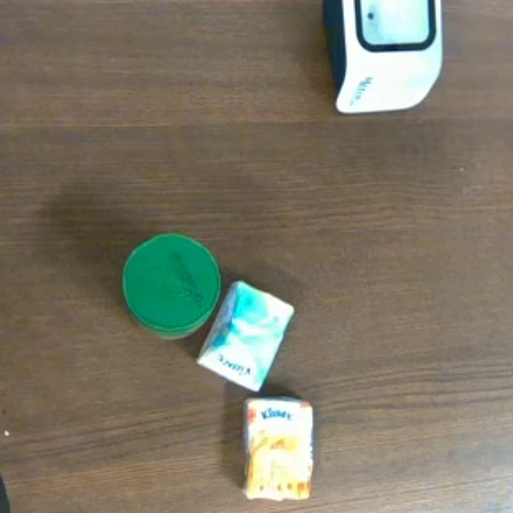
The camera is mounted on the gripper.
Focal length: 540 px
1. The green lid at pixel (171, 280) or the teal packet at pixel (252, 319), which one's closer?
green lid
2. Give me the width of the green lid at pixel (171, 280), please. Give it in cm.
6.4
